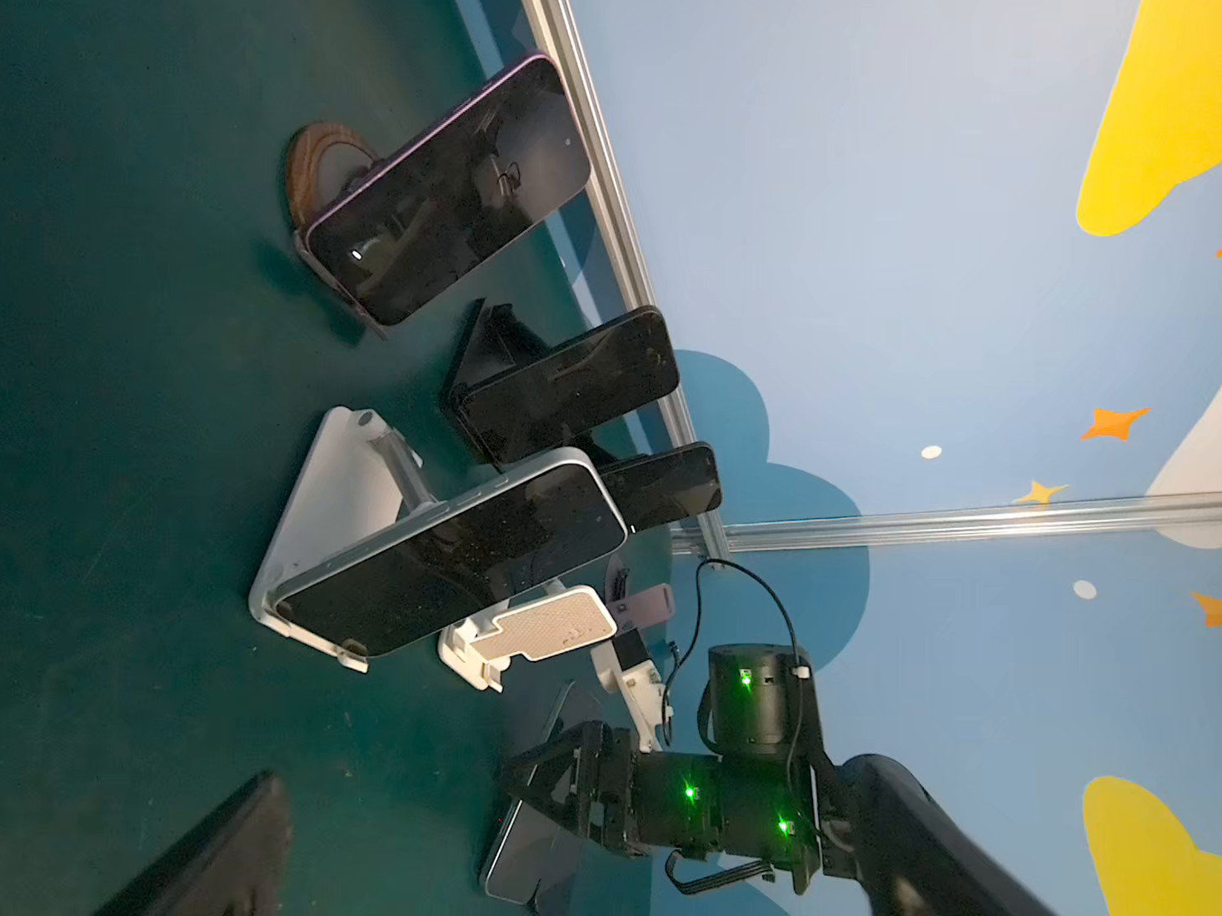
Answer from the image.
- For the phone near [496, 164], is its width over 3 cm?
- yes
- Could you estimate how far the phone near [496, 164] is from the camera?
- About 27.0 cm from the camera.
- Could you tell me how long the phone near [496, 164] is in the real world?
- Roughly 14.3 cm at its longest.
